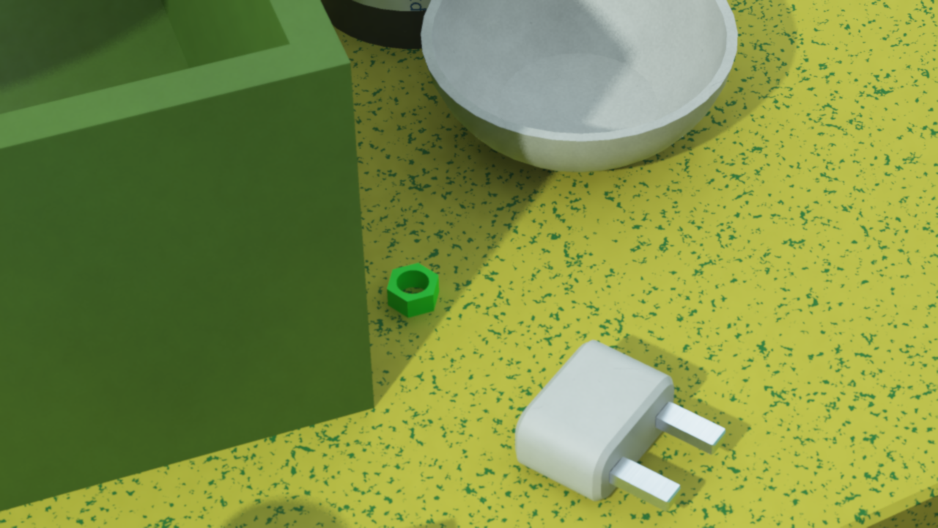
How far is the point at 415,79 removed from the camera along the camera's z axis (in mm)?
758

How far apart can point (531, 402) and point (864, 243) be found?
12.0 centimetres

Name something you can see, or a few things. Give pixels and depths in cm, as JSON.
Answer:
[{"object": "nut", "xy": [412, 279], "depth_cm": 69.6}, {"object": "bowl", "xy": [579, 74], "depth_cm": 75.3}]

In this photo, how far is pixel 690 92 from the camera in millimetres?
735

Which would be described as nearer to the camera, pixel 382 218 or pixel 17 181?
pixel 17 181

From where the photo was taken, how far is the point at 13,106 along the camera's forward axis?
0.749m

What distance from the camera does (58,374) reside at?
0.620 m

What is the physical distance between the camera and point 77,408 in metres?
0.630

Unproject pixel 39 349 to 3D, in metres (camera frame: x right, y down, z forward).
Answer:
(-0.103, 0.020, 0.612)

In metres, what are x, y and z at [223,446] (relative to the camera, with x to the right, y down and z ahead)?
(-0.064, 0.047, 0.659)

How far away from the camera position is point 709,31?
73.6 cm

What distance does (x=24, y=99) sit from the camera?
0.751m

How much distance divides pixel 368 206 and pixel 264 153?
0.130 m

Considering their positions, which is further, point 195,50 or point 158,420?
point 195,50

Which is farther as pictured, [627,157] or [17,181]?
[627,157]

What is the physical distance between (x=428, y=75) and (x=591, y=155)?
81 millimetres

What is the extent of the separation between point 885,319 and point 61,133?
24.0 cm

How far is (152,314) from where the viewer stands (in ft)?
2.023
